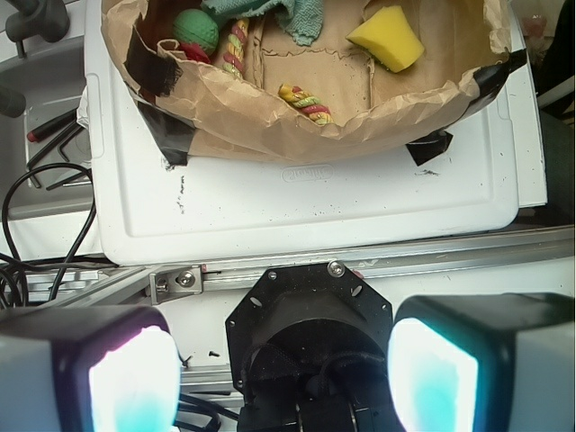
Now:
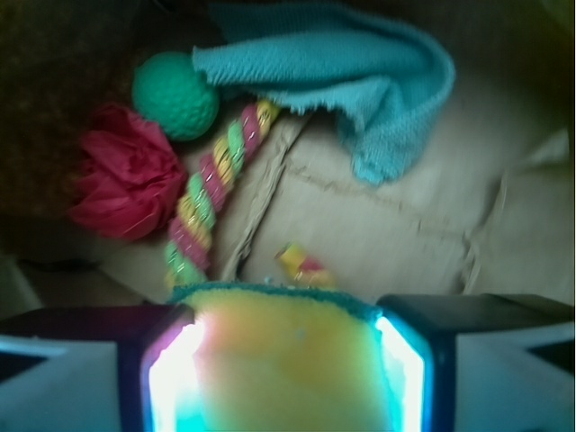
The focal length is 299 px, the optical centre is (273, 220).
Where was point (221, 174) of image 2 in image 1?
[237, 57]
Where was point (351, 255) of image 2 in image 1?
[313, 82]
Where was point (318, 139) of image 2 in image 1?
[272, 34]
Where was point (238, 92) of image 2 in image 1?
[226, 20]
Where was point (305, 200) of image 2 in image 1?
[279, 65]
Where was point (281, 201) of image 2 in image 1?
[267, 71]
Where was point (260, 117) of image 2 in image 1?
[242, 28]
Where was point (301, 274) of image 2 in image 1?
[295, 94]
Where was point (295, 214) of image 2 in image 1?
[277, 74]
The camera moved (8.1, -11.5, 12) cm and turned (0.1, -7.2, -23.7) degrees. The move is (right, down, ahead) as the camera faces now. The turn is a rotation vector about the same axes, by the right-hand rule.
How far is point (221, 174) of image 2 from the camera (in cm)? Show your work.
Match in image 1: (237, 57)
Lens distortion: small
Corrected for the turn = (237, 57) rotated by (-0.1, 7.2, 23.7) degrees = (342, 64)
Shift in x = 342 − 221 = 121 px
Pixels from centre = 342 − 273 = 69 px
Depth = (focal length × move right − pixels from centre × move ahead) / shift = (299 × 8.1 − 69 × 12) / 121 = (2421.9 − 828) / 121 = 1593.9 / 121 = 13.2 cm
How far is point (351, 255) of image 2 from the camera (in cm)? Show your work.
Match in image 1: (313, 82)
Lens distortion: small
Corrected for the turn = (313, 82) rotated by (-0.1, 7.2, 23.7) degrees = (406, 114)
Shift in y = 114 − 255 = -141 px
Pixels from centre = 114 − 220 = -106 px
Depth = (focal length × move down − pixels from centre × move ahead) / shift = (299 × (-11.5) − (-106) × 12) / (-141) = (-3438.5 − (-1272)) / (-141) = -2166.5 / (-141) = 15.4 cm
